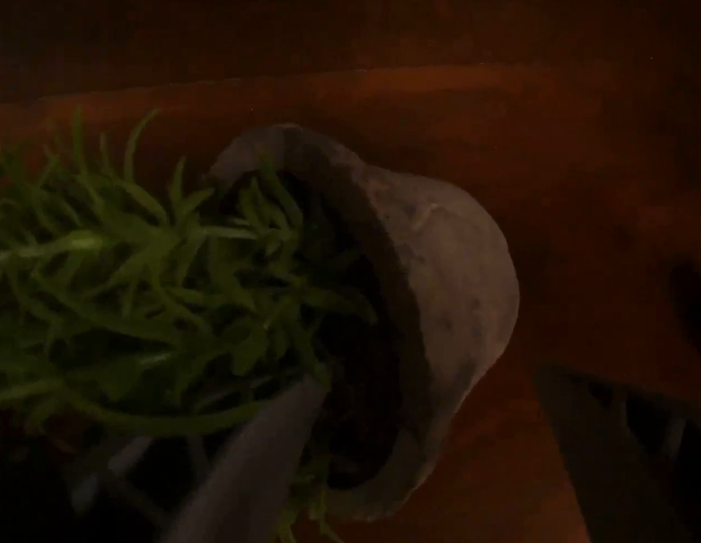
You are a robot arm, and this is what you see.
Looking at the spot at (678,347) and the spot at (615,165), the camera sits closer to the spot at (678,347).
From where the picture was taken, the spot at (187,121) is about 23.4 centimeters away.
From the viewpoint of this photo, the spot at (559,77) is 29.2 centimeters away.
The spot at (275,22) lies at a distance from the spot at (667,277) of about 21.2 centimeters.
In camera coordinates, the spot at (94,492) has a depth of 7.3 centimeters.
The spot at (667,277) has a depth from the camera of 22.8 centimeters.
Along the camera's viewing axis, the spot at (275,22) is 22.8 centimeters out.
